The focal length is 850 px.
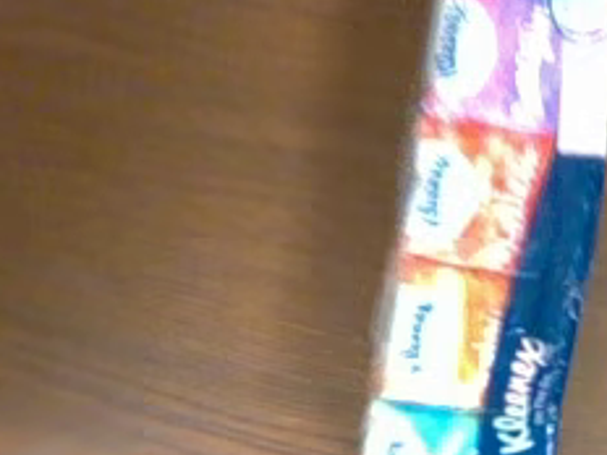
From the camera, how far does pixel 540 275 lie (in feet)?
1.056

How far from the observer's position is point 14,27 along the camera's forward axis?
16.70 inches

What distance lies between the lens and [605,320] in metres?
0.370

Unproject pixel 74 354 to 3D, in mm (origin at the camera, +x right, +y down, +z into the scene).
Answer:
(-102, 58, 422)

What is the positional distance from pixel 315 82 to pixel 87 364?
6.59 inches

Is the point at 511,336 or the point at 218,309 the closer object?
the point at 511,336

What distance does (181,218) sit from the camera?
0.410 meters

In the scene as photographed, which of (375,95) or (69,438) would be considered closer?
(375,95)

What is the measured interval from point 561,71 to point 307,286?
6.04 inches

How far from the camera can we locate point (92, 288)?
419 mm

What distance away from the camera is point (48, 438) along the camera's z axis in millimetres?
426

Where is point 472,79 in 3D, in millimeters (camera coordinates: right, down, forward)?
(66, -57, 323)

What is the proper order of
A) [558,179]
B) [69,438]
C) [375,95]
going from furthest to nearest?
[69,438]
[375,95]
[558,179]

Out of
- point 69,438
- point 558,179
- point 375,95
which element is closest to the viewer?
point 558,179

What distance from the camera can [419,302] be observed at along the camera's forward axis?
33.0cm

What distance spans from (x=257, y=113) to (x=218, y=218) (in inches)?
2.02

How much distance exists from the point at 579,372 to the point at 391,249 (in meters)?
0.103

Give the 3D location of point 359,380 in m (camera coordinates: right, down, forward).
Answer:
(0.027, 0.070, 0.394)

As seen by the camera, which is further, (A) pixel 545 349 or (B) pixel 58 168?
(B) pixel 58 168

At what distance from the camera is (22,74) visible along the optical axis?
0.424 metres

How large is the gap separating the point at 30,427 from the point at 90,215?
4.02 inches

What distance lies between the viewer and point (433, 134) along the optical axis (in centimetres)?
32.8

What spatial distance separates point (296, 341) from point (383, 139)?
0.100m
